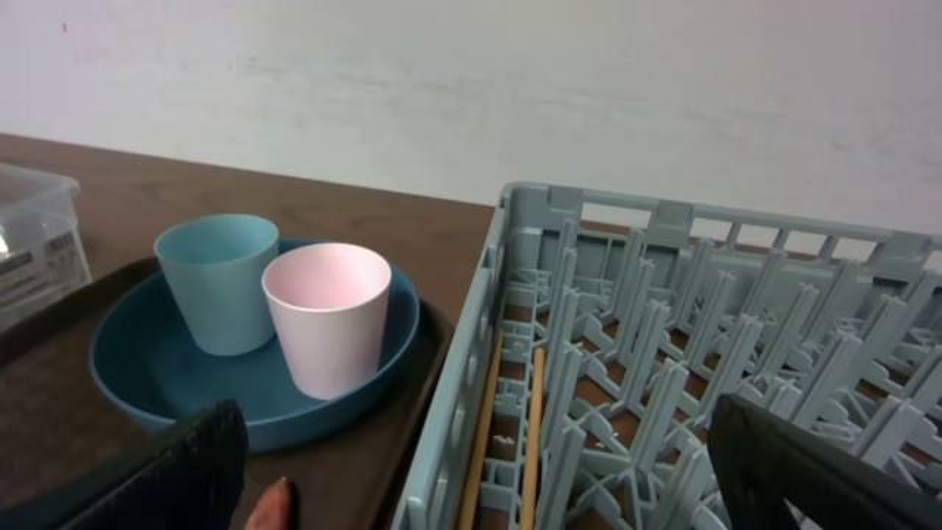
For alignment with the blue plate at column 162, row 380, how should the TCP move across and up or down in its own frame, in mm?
left: 200 millimeters, then down: 127 millimeters
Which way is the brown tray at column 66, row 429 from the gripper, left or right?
left
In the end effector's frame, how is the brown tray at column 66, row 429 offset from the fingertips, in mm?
left: 239 millimeters, then down: 136 millimeters, then forward: 141 millimeters
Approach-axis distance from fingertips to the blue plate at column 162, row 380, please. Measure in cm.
17.7 centimeters
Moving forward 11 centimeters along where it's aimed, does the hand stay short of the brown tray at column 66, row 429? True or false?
true
